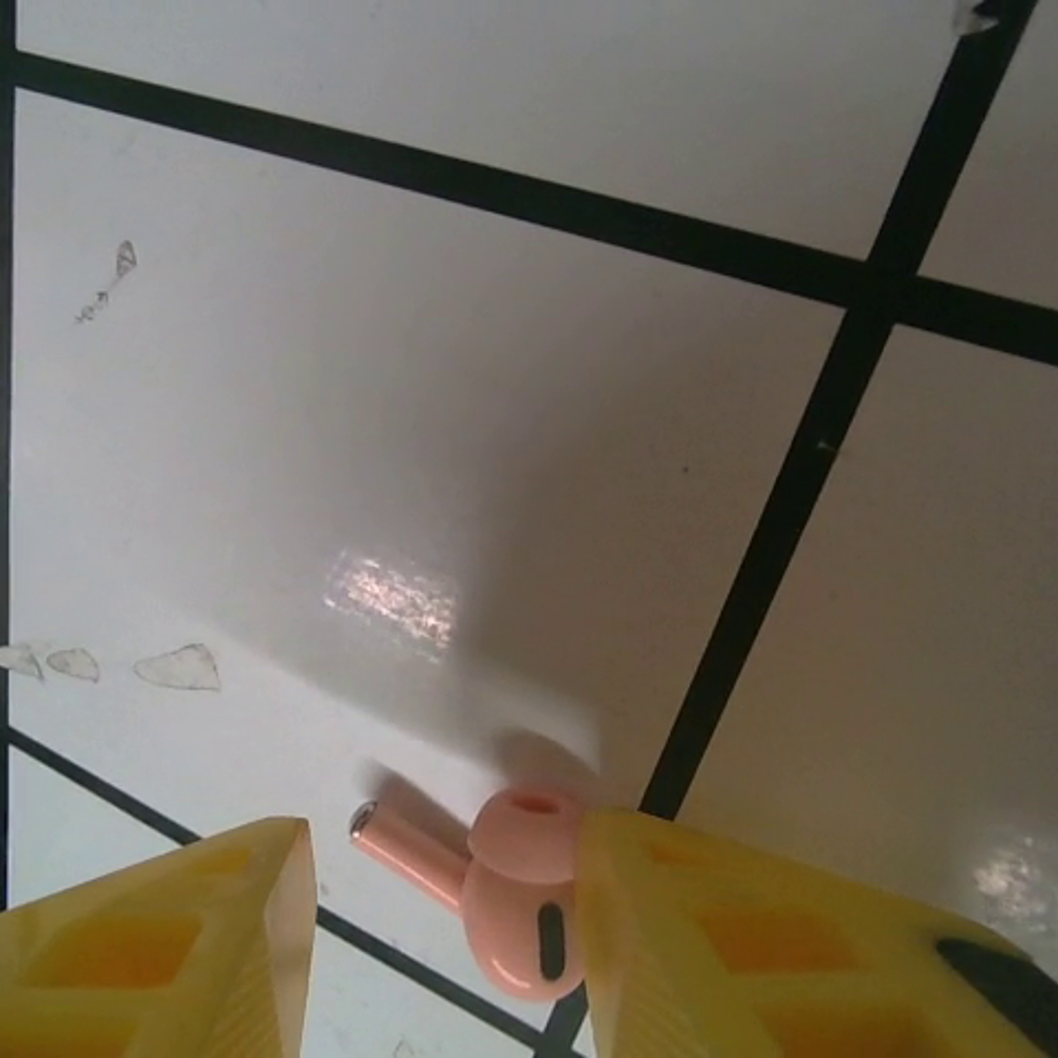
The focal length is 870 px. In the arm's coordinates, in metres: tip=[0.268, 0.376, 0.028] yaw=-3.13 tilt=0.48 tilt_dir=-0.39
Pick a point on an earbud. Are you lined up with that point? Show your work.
Earbud: pixel (510, 893)
Going straight down, the gripper lands at: (478, 810)
Error right in the image ~ 0.005 m
Error up in the image ~ -0.007 m
Image right, in the arm's axes = (cos(yaw), sin(yaw)) = (cos(-3.13), sin(-3.13)) = (-1.000, -0.012)
Image up, in the arm's axes = (-sin(yaw), cos(yaw)) = (0.012, -1.000)
Move = error right * image right + error up * image up = 0.005 * (-1.000, -0.012) + (-0.007) * (0.012, -1.000) = (-0.005, 0.007) m
Target = tip + move = (0.268, 0.376) + (-0.005, 0.007) = (0.263, 0.383) m
Distance to move = sqrt((-0.005)**2 + 0.007**2) = 0.009 m
Lined up (within 0.02 m)? 0.009 < 0.02, so yes
